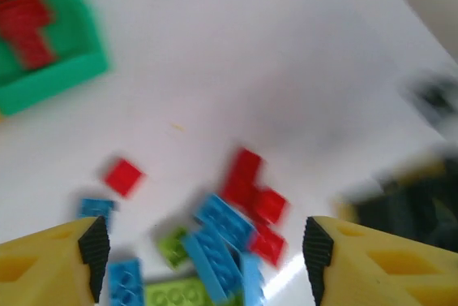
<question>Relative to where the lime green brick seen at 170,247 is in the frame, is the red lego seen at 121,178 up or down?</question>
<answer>Up</answer>
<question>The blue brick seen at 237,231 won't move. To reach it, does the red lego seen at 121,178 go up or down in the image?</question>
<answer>Down</answer>
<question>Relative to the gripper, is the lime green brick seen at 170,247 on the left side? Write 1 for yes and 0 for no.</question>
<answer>1</answer>
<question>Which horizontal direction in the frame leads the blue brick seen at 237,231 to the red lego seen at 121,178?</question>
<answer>Left</answer>
